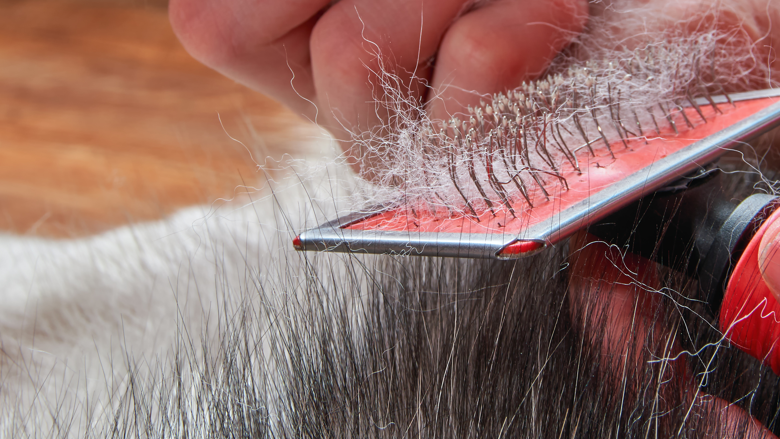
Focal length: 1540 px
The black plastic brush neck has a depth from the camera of 250 millimetres.
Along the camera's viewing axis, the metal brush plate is 246 millimetres out.
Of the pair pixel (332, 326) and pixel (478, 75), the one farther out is pixel (478, 75).
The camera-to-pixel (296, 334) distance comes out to 253 millimetres.
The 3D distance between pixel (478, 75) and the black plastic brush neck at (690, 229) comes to 81 millimetres.
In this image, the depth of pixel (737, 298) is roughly 238 millimetres.
